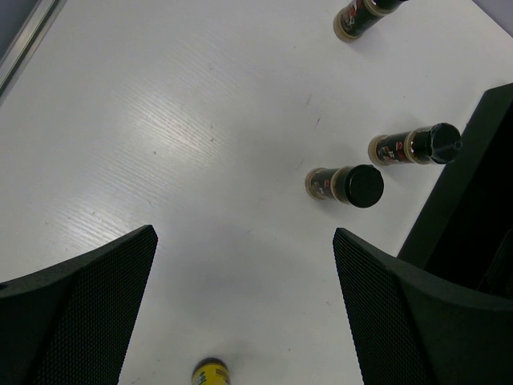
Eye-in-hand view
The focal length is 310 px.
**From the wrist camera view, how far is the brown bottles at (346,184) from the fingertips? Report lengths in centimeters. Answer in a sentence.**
The gap from the gripper tips to the brown bottles at (346,184) is around 16.6 cm.

